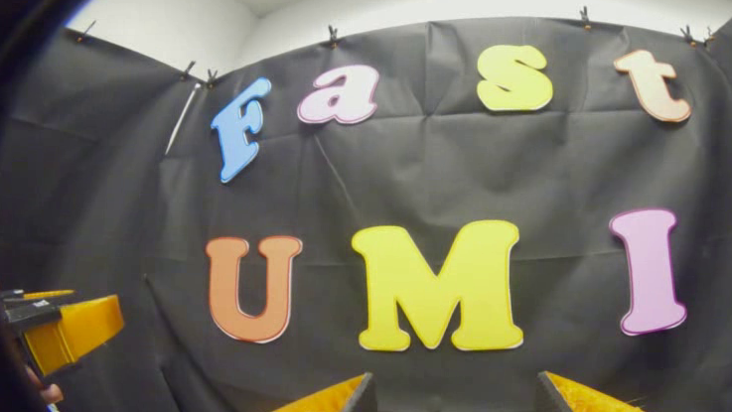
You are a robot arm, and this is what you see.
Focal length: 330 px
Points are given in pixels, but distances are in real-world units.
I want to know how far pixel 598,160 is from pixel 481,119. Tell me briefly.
Somewhere around 10.7 inches.
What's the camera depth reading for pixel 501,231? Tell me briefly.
22.7 inches.
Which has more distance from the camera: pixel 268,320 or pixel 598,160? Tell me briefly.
I'd go with pixel 268,320.
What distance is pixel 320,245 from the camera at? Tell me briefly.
It's about 26.5 inches away.
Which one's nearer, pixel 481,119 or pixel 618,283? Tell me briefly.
It's pixel 618,283.
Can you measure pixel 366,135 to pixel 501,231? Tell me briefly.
Best guess: 14.6 inches.
